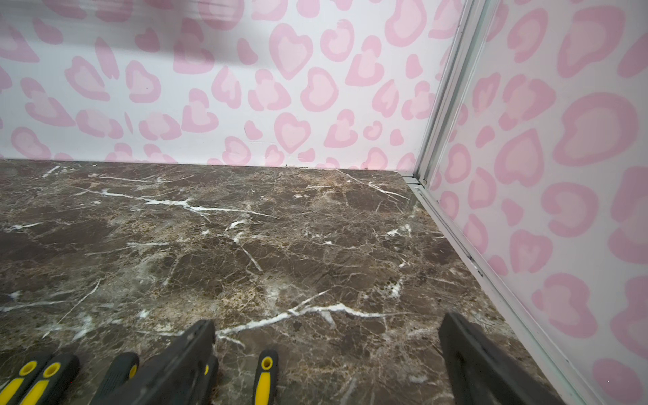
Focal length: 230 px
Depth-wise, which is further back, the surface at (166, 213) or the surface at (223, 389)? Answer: The surface at (166, 213)
